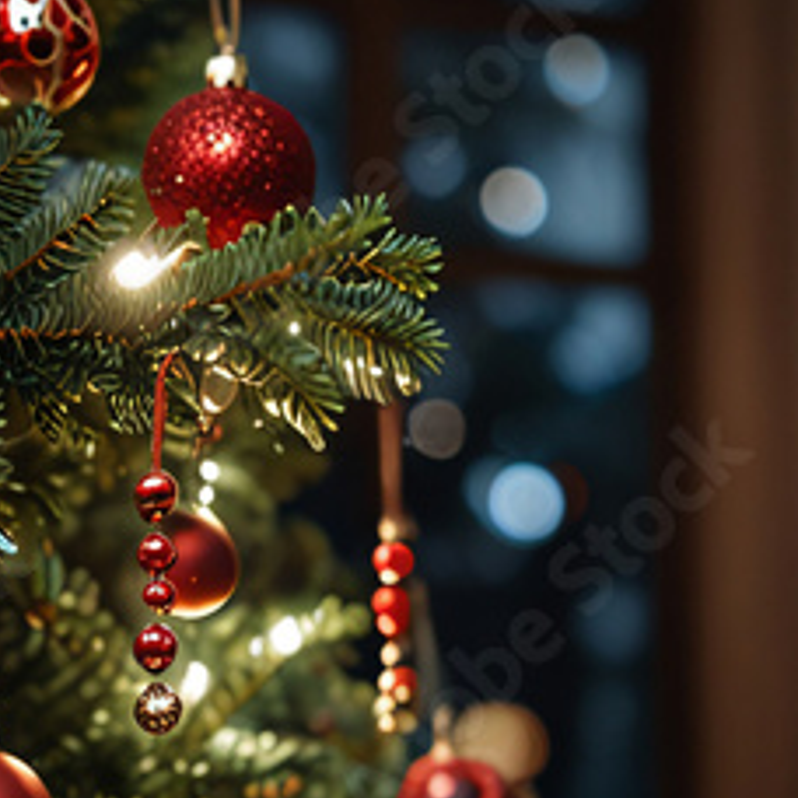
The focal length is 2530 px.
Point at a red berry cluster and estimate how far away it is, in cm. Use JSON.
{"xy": [159, 600], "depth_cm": 65.4}
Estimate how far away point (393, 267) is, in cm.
64.0
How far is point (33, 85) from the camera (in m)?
0.709
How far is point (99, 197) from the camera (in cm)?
64.6
